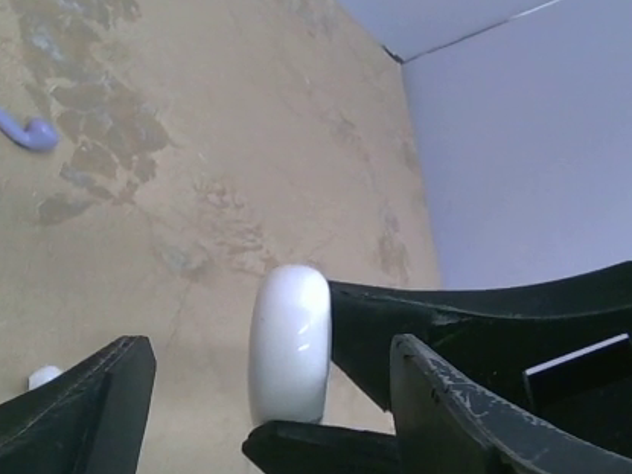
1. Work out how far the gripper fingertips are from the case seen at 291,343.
7 mm
